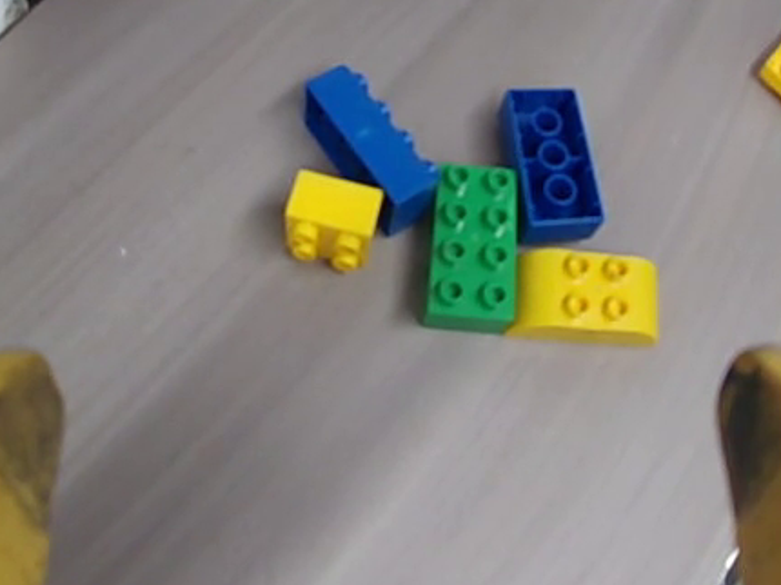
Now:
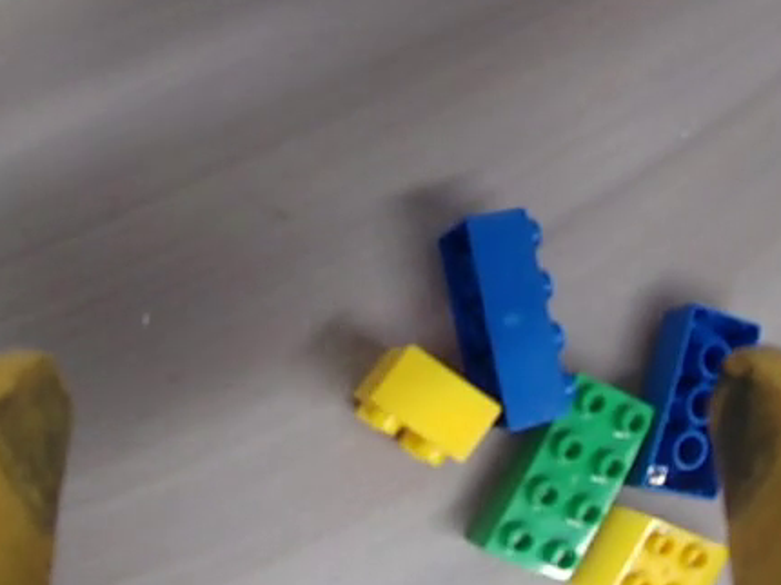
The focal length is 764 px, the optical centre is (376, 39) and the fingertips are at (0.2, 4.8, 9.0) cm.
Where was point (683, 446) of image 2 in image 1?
[553, 187]
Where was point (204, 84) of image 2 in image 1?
[111, 87]
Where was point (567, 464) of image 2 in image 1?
[461, 225]
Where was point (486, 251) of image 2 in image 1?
[327, 97]
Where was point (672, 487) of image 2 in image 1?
[562, 220]
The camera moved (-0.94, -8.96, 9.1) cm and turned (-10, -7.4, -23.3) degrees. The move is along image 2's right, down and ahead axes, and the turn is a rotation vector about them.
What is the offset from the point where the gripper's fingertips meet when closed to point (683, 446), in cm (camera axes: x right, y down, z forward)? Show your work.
Same point in image 1: (553, 187)
Lens distortion: too large to triangulate
Depth by eye ~ 20.5 cm
Right of the camera ~ 10.1 cm
Down from the camera ~ 13.3 cm
From the fingertips = (right, down, depth) - fingertips = (10.1, 13.3, 20.5) - (0.2, 4.8, 9.0) = (9.9, 8.5, 11.5) cm
Is that point where the fingertips would close? no
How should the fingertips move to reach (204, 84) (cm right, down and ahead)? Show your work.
Same point in image 1: (111, 87)
Lens distortion: small
With the camera's turn undone = (111, 87) rotated by (10, 7.4, 23.3) degrees = (241, -130)
Parallax in y = -130 - 84 = -214 px
Pixels from centre = -130 - 39 = -169 px
Depth = (focal length * move down - pixels from centre * move ahead) / parallax = (764 * (-8.96) - (-169) * 9.1) / (-214) = (-6845.44 - (-1537.9)) / (-214) = -5307.54 / (-214) = 24.8 cm
Right of the camera = (x - centre x) * depth / focal length = (204 - 376) * 24.8 / 764 = -5.6 cm
Down from the camera = (y - centre y) * depth / focal length = (84 - 39) * 24.8 / 764 = 1.5 cm
From the fingertips = (right, down, depth) - fingertips = (-5.6, 1.5, 24.8) - (0.2, 4.8, 9.0) = (-5.8, -3.3, 15.8) cm
Is that point where the fingertips would close? no
